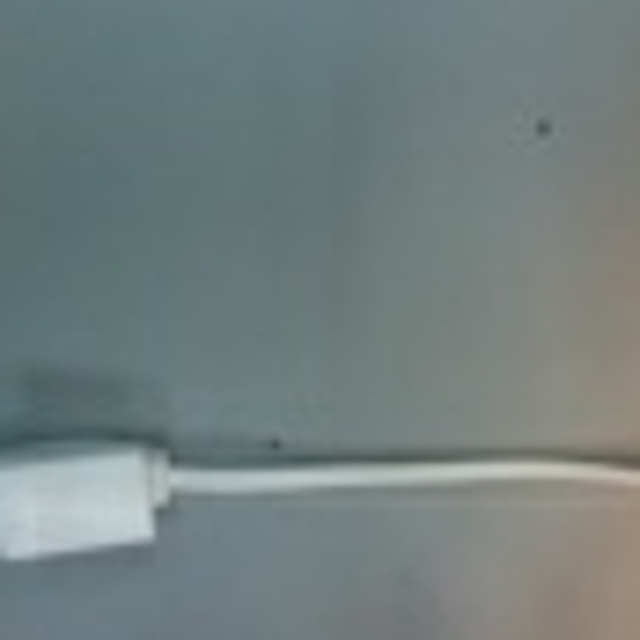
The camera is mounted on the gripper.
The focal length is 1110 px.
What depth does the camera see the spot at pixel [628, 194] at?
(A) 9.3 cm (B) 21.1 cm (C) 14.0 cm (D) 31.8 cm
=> D
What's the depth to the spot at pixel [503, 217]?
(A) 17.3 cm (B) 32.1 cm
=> B
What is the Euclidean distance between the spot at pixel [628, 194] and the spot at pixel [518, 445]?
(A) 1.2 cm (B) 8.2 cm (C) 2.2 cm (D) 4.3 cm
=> B
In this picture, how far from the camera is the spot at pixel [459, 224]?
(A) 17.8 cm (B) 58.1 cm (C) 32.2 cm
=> C
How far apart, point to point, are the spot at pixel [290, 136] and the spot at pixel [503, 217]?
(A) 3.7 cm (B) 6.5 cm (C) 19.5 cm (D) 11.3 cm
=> B
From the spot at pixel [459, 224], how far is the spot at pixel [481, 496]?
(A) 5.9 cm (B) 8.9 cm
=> B
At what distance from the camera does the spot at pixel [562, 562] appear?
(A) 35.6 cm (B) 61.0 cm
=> A
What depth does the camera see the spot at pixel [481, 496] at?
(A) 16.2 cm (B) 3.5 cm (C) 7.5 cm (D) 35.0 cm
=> D
